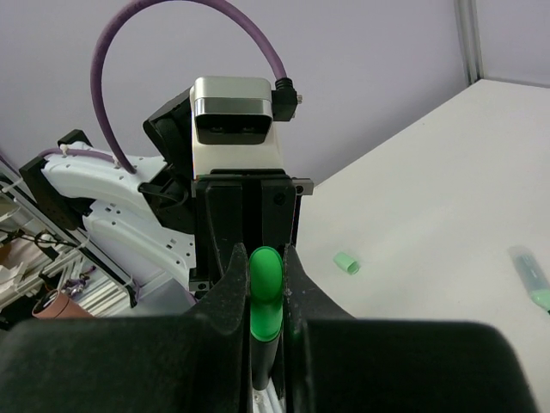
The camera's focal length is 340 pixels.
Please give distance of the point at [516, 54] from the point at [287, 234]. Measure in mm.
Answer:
Around 845 mm, point to point.
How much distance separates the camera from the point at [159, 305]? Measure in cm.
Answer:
Maybe 73.9 cm.
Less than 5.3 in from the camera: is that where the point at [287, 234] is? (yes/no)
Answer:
No
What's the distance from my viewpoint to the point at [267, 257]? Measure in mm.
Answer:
I'd say 124 mm.
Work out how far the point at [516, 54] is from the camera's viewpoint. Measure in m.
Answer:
I'd estimate 0.749 m.
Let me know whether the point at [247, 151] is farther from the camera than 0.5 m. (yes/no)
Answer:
No
